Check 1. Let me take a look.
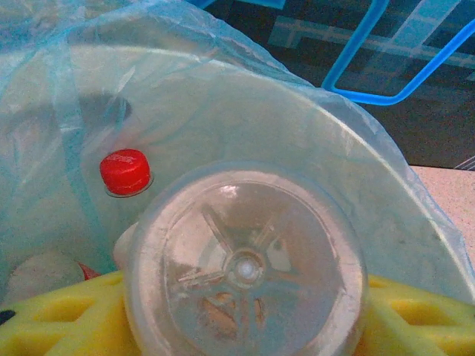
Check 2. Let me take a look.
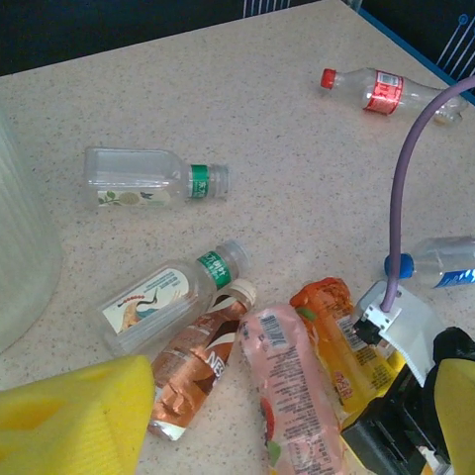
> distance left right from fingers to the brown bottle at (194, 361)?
left: 8.5 cm
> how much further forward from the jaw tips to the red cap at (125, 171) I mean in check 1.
~8.0 cm
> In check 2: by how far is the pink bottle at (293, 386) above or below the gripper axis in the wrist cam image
down: 19.0 cm
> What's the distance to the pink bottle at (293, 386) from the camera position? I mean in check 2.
~32.9 cm
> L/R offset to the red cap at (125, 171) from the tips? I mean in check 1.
left: 6.7 cm
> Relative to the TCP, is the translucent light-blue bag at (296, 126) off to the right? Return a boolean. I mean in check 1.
true
